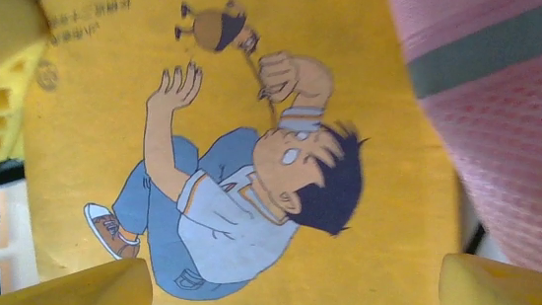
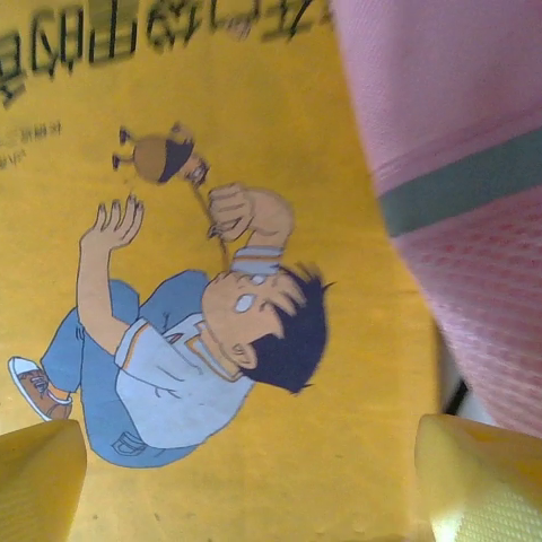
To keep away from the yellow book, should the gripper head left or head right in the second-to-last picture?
left
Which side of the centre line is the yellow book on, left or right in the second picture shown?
right
